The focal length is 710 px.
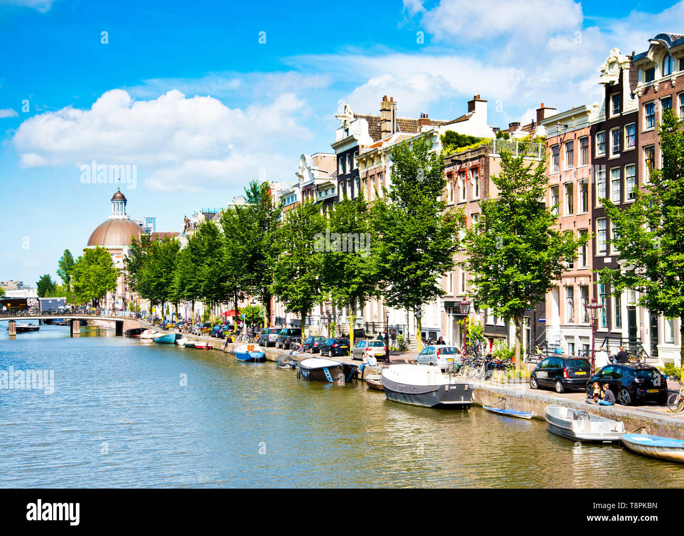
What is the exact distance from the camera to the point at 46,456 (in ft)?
98.7

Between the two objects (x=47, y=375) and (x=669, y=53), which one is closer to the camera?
(x=669, y=53)

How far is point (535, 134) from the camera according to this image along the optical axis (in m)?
67.5

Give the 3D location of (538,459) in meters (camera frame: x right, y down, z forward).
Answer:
(7.53, 7.35, 27.09)

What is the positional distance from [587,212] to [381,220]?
1538cm

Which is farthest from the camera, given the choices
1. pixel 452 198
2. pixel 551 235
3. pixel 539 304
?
pixel 452 198

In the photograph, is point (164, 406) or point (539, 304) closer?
point (164, 406)

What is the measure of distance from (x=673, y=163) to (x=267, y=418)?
24398mm

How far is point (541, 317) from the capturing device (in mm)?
55094

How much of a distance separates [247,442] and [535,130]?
47.8 m

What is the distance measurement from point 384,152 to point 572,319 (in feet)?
108

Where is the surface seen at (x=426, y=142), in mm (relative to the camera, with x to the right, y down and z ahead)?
(7143, -10504, 59438)

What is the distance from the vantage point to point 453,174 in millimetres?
65938

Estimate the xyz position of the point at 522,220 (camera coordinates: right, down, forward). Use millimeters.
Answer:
(10967, -2889, 42906)

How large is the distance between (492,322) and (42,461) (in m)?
40.8

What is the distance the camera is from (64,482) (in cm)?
2588

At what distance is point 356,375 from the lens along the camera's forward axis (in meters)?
54.1

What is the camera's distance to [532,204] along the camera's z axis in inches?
1697

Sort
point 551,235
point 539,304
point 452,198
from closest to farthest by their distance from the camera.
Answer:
1. point 551,235
2. point 539,304
3. point 452,198

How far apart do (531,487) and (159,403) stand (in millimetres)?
28394

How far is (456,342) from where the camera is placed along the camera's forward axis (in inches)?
2586

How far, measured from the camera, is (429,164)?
5728cm

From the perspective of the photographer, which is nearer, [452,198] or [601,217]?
[601,217]
